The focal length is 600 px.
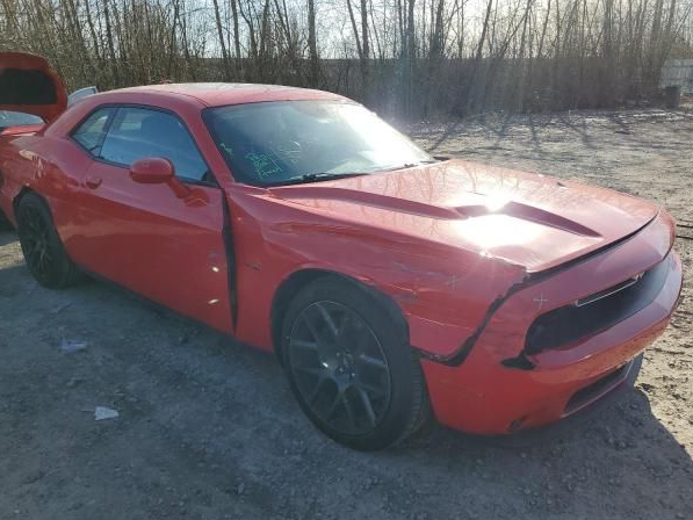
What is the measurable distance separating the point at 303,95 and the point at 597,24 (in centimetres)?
1882

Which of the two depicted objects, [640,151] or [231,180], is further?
[640,151]

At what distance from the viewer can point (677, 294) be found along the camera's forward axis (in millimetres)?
2663

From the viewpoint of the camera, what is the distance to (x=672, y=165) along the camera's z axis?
903 centimetres

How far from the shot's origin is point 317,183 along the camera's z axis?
2945mm

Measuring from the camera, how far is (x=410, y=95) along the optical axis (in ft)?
51.4

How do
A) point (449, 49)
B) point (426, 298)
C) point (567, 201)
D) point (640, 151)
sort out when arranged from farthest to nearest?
1. point (449, 49)
2. point (640, 151)
3. point (567, 201)
4. point (426, 298)

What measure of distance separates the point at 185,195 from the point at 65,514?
5.06 ft

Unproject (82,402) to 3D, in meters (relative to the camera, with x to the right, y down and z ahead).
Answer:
(-1.33, 0.72, 3.00)

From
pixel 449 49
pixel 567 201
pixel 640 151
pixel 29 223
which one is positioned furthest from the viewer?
pixel 449 49

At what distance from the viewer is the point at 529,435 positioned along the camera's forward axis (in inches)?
89.1

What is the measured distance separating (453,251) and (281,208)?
89 cm

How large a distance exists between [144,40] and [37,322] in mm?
9755

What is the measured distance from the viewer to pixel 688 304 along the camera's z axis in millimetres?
3855

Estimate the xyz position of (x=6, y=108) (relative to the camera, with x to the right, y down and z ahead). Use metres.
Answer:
(-3.74, -1.67, 6.47)

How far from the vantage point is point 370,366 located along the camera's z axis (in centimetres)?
243

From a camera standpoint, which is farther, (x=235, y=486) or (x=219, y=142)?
(x=219, y=142)

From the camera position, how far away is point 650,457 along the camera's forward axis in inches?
97.6

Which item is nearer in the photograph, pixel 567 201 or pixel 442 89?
pixel 567 201

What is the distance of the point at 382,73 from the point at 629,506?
47.7 feet

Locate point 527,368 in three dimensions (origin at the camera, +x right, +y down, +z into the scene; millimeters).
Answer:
(615, 368, 2040)

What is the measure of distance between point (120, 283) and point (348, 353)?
1.94 metres

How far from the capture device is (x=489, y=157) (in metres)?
10.00
